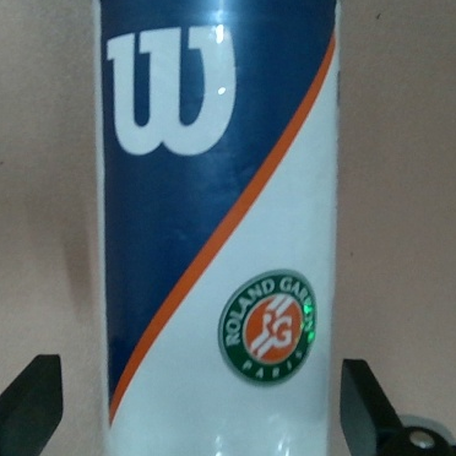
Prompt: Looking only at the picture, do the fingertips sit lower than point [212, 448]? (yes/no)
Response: no

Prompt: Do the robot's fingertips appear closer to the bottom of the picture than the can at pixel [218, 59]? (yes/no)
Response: yes

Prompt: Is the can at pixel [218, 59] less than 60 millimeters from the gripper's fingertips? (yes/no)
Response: no

